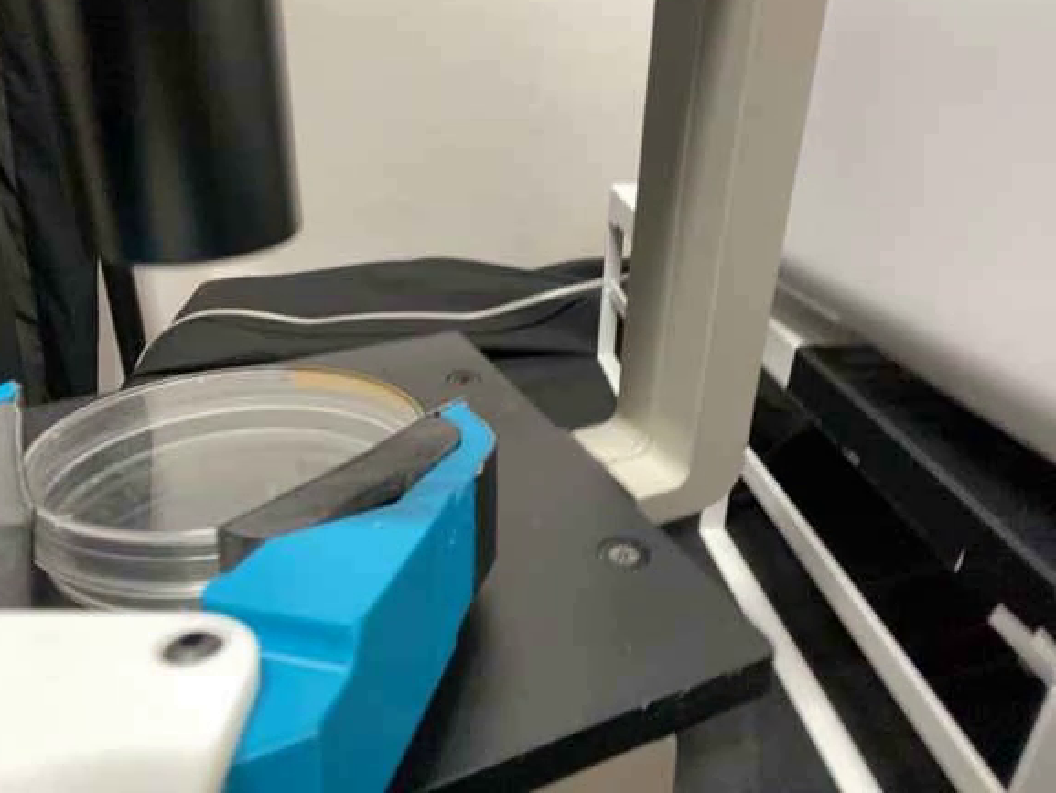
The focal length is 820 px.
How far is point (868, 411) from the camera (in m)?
0.299
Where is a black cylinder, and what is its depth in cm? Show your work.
Position in the image: (154, 4)
Opposite edges: (53, 93), (285, 68)
Size in pixels = √((285 - 53)² + (93 - 68)²) = 233 px
Actual size ≈ 4.1 cm
Depth = focal length × actual size / size in pixels = 820 × 4.1 / 233 = 14.4 cm
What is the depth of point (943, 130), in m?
0.264
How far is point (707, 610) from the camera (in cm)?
17.8
